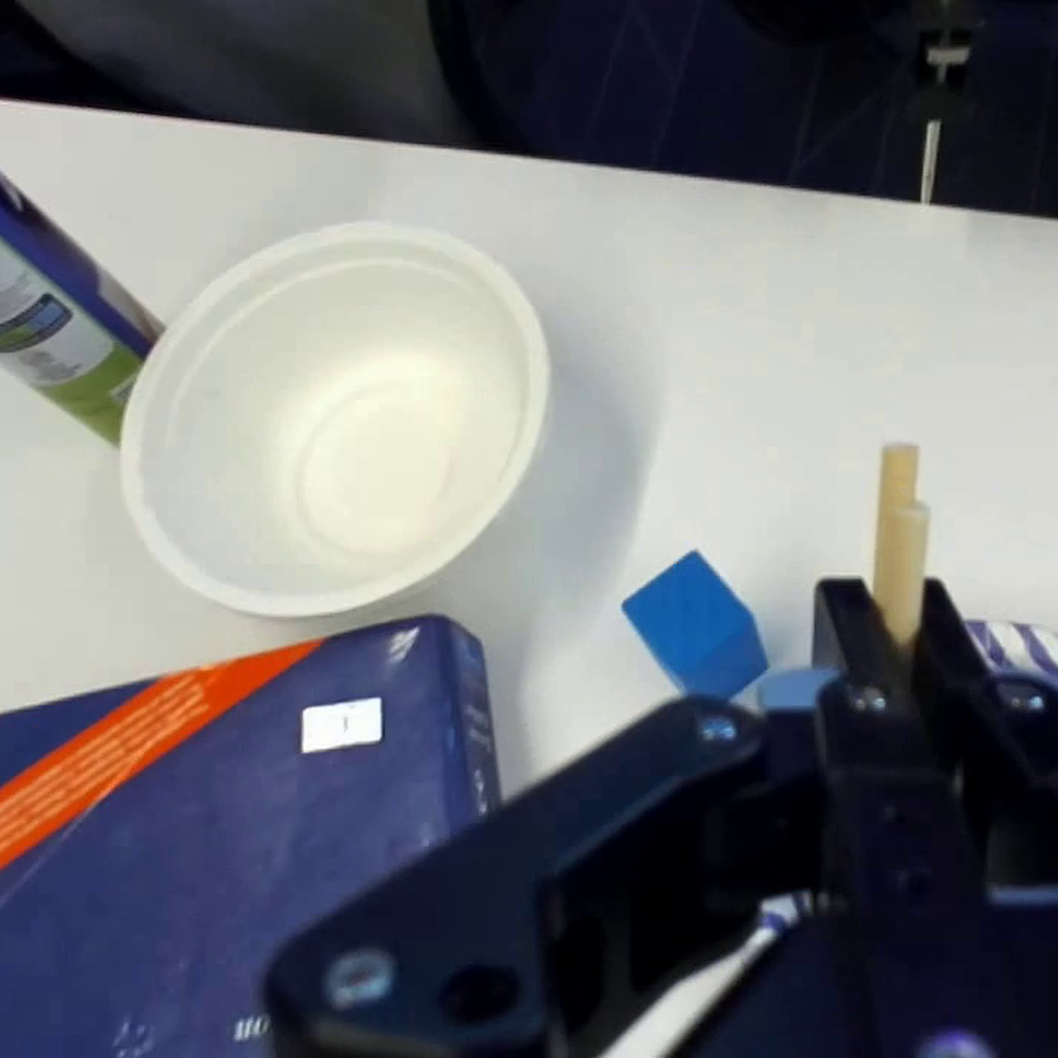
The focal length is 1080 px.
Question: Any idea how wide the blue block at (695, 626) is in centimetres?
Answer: 3 cm

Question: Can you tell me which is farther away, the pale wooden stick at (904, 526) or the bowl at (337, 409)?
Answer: the bowl

